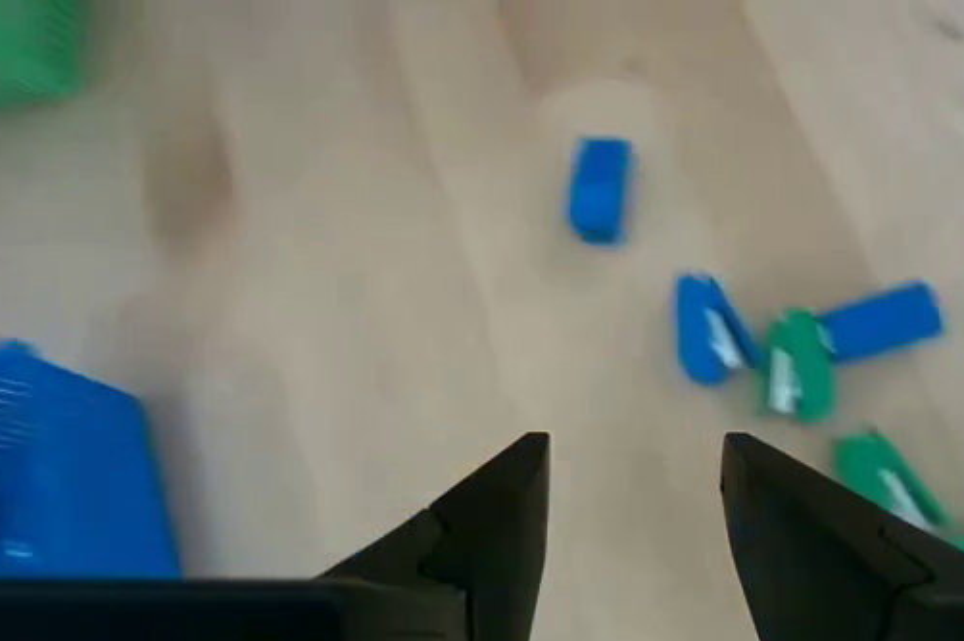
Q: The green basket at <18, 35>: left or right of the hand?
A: left
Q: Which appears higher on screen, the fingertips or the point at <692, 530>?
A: the fingertips
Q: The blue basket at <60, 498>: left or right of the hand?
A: left
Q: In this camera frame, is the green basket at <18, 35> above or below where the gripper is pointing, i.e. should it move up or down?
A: up
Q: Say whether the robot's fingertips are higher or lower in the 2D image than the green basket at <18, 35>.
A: lower
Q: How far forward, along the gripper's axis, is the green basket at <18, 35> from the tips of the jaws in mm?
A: ~213 millimeters
